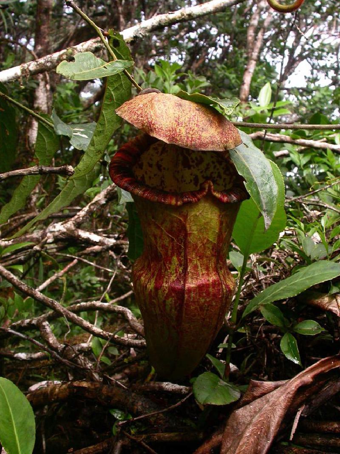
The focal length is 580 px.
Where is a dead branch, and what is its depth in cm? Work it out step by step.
Position in the image: (99, 396)
Edge pixels: (29, 393), (172, 421)
Apparent size = √((172 − 29)² + (421 − 393)²) = 146 px
Actual size ≈ 12.0 cm
Distance from the camera = focal length × actual size / apparent size = 580 × 12.0 / 146 = 47.7 cm
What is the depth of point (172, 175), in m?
0.463
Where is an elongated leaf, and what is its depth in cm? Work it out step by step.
Position in the image: (97, 141)
Edge pixels: (15, 236), (128, 49)
Apparent size = √((128 − 15)² + (236 − 49)²) = 218 px
Actual size ≈ 15.4 cm
Distance from the camera = focal length × actual size / apparent size = 580 × 15.4 / 218 = 41.0 cm
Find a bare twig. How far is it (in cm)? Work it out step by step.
Position in the image: (157, 411)
Edge pixels: (118, 425), (191, 395)
Apparent size = √((191 − 118)² + (425 − 395)²) = 79 px
Actual size ≈ 6.1 cm
Distance from the camera = focal length × actual size / apparent size = 580 × 6.1 / 79 = 44.8 cm
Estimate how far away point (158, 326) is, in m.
0.418
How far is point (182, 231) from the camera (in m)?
0.405
